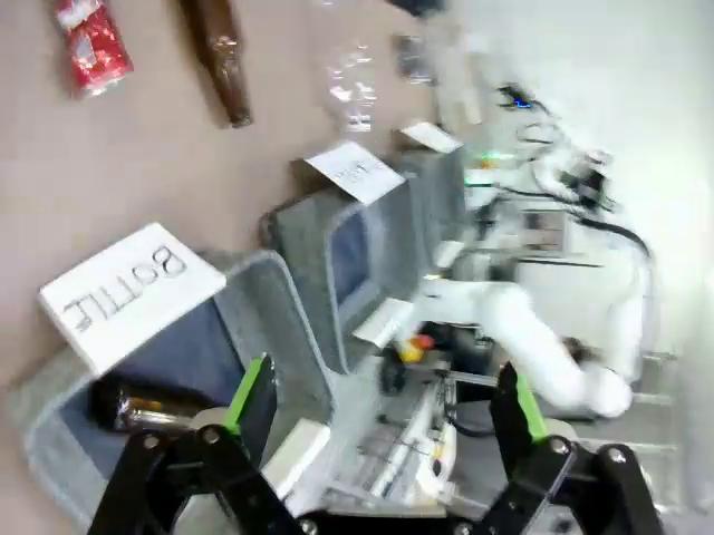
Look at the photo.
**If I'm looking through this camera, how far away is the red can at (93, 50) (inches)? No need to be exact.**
Close to 9 inches.

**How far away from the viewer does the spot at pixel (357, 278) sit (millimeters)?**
It's about 704 millimeters away.

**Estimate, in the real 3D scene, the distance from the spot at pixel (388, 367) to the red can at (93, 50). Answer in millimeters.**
I get 1080 millimeters.

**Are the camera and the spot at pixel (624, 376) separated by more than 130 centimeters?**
No.

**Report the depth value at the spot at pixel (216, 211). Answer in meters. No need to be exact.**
The camera is 0.43 meters from the spot at pixel (216, 211).

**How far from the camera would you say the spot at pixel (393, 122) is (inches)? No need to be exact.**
Estimated at 32 inches.

